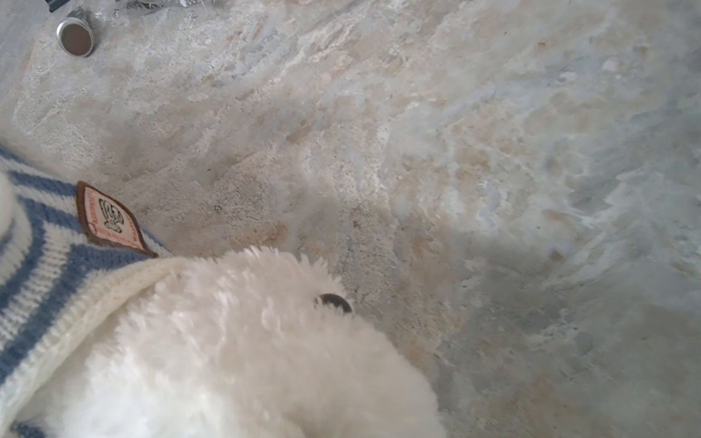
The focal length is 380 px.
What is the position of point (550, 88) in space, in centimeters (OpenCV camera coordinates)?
(9.1, -5.6, 21.7)

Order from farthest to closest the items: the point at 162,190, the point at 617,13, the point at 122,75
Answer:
the point at 122,75
the point at 162,190
the point at 617,13

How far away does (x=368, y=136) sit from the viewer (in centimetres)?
22.8

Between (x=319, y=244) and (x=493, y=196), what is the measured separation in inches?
3.43

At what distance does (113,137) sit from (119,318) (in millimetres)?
244

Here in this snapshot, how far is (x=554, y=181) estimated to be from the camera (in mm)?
202

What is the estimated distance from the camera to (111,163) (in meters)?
0.26

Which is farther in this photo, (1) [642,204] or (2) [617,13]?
(2) [617,13]

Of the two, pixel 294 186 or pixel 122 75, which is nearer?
pixel 294 186

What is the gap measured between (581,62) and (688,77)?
0.04 m

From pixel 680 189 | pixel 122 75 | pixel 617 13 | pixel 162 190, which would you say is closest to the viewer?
pixel 680 189

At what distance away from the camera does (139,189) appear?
250 mm

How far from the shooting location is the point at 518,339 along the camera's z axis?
0.596ft

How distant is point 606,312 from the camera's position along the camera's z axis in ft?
0.59

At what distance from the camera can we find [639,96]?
0.684ft

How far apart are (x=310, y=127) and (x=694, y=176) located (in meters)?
0.17

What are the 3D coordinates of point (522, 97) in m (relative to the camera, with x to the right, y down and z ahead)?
(0.080, -0.054, 0.218)

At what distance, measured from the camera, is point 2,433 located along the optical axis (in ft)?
0.22

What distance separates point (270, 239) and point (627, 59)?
18.5 cm

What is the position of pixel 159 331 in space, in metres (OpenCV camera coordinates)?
(-0.046, 0.026, 0.082)

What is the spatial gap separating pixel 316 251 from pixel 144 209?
132 mm

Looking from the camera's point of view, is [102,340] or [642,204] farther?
[642,204]

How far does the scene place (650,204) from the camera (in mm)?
192
